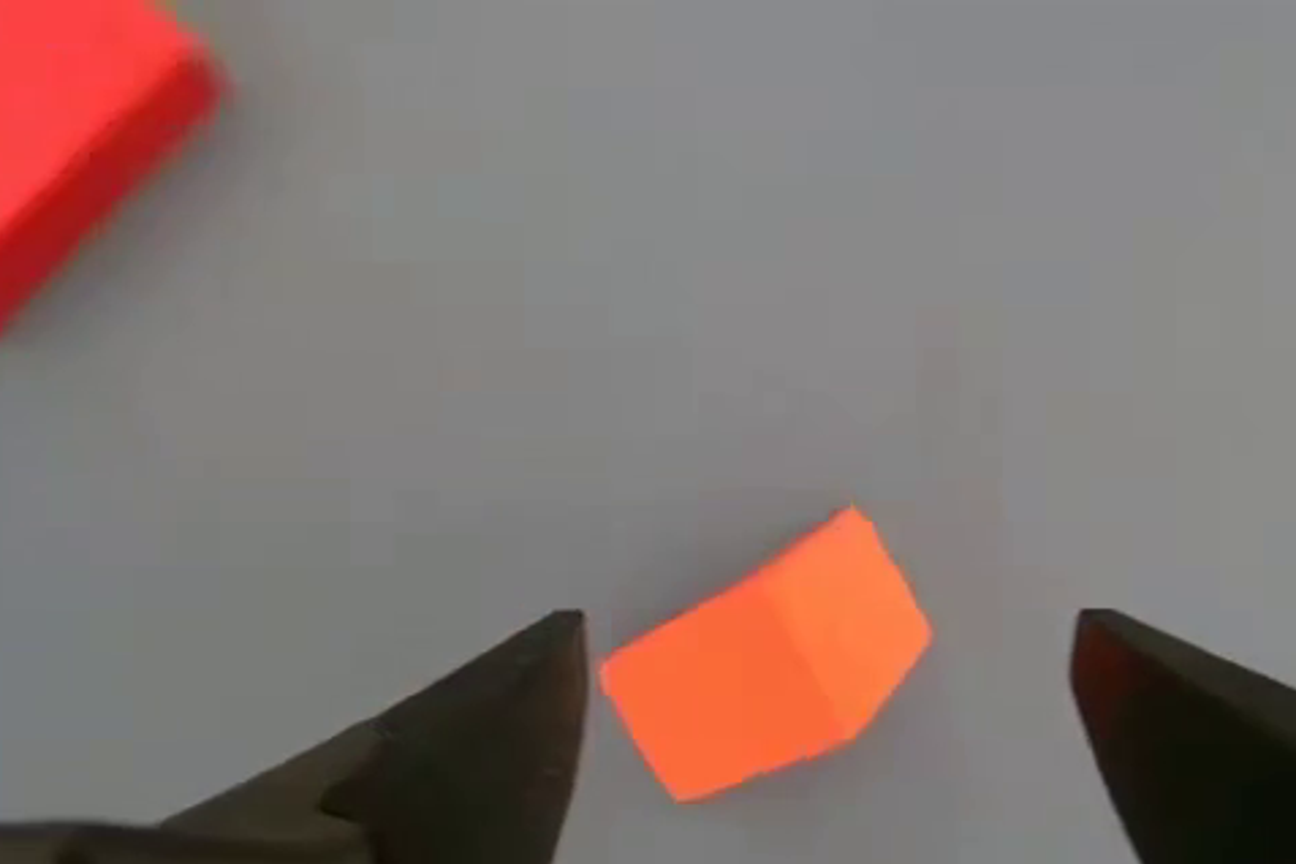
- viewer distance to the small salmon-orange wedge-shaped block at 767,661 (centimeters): 14
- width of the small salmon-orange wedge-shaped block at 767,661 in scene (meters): 0.03
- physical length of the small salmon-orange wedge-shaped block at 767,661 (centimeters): 6
